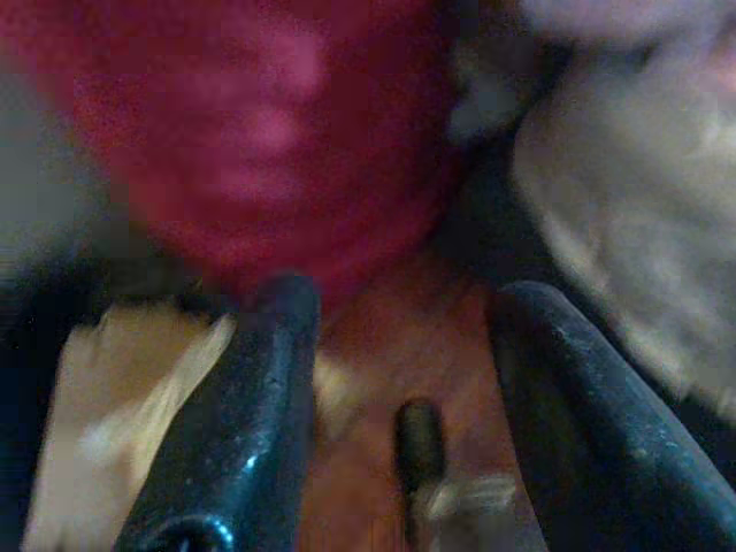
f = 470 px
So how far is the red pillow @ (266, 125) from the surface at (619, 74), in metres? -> roughly 0.259 m
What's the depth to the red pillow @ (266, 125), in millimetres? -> I'd estimate 319 mm.
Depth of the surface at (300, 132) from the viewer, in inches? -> 13.7 in, roughly.
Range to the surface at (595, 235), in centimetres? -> I'd estimate 41.9 cm.
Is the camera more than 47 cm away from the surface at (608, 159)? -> no
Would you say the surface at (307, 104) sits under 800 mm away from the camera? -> yes
